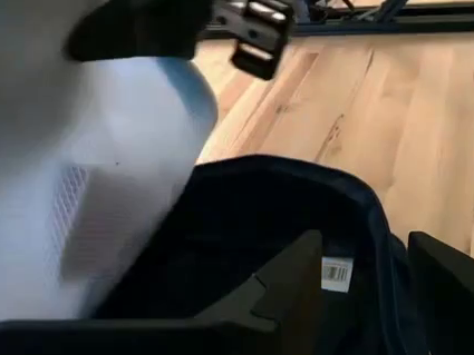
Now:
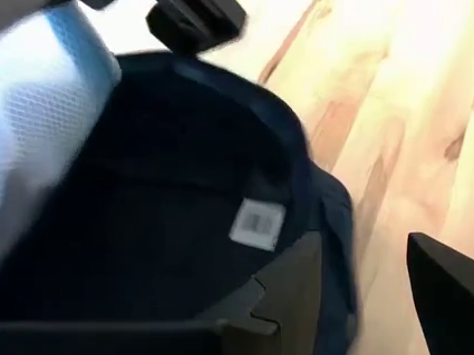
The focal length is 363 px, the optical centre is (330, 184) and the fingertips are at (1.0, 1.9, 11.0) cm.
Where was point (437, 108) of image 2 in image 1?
[442, 225]
